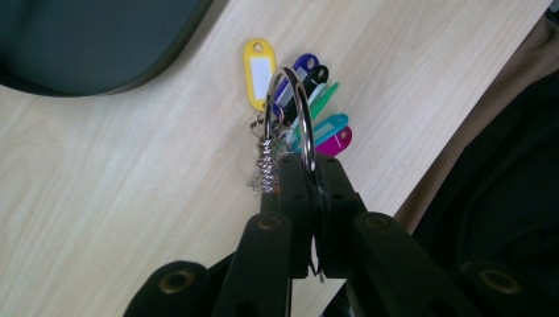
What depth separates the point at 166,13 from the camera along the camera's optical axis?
7.16 inches

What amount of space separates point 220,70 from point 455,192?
256 mm

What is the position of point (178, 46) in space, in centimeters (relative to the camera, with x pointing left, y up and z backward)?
(6.2, 6.9, -17.5)

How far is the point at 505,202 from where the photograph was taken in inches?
10.52

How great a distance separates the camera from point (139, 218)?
0.683 ft

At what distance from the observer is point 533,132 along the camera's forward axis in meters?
0.27

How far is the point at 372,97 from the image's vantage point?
21.2 cm

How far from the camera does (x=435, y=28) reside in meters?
0.21

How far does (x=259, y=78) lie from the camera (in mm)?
193

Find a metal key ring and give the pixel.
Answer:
(290, 108)

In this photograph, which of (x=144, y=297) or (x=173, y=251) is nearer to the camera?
(x=144, y=297)

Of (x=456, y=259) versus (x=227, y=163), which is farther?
(x=456, y=259)

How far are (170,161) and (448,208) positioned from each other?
0.27m

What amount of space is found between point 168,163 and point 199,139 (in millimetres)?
28

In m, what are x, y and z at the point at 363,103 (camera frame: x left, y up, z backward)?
(-0.062, 0.041, -0.212)

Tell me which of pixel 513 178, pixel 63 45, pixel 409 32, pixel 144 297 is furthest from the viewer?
pixel 513 178

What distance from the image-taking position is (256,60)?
191 mm

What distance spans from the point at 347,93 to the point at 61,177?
0.684 ft
